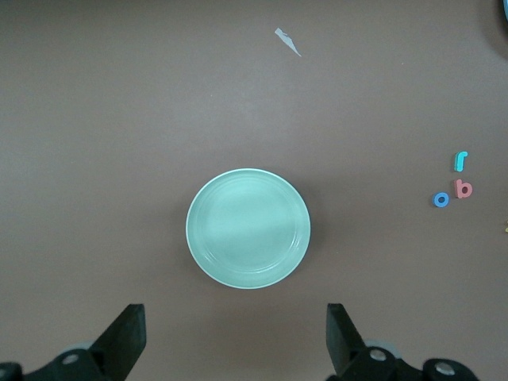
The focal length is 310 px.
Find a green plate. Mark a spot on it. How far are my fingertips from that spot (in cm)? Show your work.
Where the fingertips would meet: pixel (237, 310), depth ≈ 16.4 cm
Green plate: pixel (248, 229), depth ≈ 51.0 cm
Ahead = object depth - fingertip depth = 51.0 - 16.4 = 34.6 cm
Right of the fingertips ≈ -0.4 cm
Down from the fingertips ≈ -0.3 cm
Total distance = sqrt(ahead^2 + right^2 + down^2) = sqrt(34.6^2 + (-0.4)^2 + (-0.3)^2) = 34.6 cm
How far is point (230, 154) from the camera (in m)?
0.497
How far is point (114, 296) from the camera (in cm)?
53.2
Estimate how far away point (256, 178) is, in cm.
49.4
